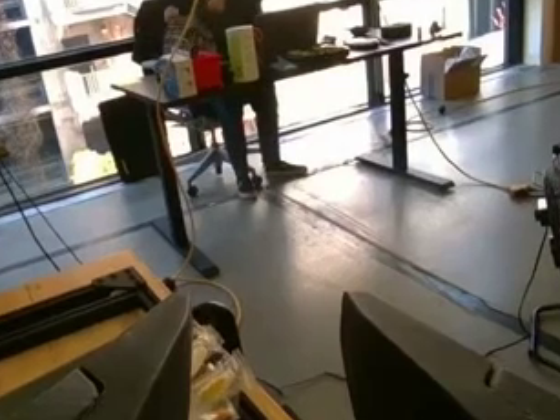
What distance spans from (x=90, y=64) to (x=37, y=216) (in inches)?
39.19

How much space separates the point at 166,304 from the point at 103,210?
3440 mm

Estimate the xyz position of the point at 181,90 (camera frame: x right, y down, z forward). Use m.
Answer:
(-0.391, -0.470, 2.295)

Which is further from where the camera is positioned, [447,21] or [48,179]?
[447,21]

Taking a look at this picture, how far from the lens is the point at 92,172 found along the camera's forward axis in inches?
147.30

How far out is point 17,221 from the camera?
133.16 inches

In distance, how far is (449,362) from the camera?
0.254 ft

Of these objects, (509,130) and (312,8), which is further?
(509,130)

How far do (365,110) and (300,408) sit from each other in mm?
3204

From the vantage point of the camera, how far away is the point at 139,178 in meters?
3.519

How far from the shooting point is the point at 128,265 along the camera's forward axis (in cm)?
82.3

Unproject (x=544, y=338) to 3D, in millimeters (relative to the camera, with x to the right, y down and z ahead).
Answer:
(830, 408, 1950)

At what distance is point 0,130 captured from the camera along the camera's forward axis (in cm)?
340.7

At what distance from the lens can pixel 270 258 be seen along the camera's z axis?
270.3 cm

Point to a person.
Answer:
(217,21)

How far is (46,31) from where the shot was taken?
3410 mm

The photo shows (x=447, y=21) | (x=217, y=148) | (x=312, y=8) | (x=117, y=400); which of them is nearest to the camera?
(x=117, y=400)

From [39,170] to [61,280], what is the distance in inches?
119.45
